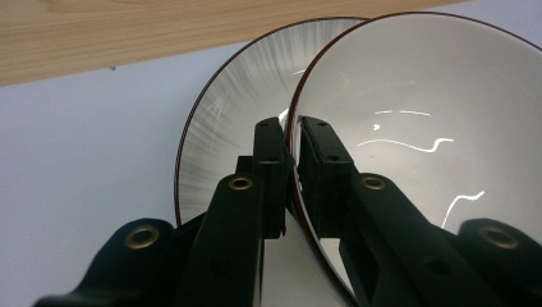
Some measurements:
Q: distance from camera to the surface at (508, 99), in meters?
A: 0.103
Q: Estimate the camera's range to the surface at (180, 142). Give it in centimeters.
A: 12.4
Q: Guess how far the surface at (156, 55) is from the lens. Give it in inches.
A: 7.8
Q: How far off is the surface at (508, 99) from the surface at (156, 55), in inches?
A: 8.0
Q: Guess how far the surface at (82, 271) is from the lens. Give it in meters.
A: 0.128
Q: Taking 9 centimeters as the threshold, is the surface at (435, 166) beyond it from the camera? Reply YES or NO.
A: YES.
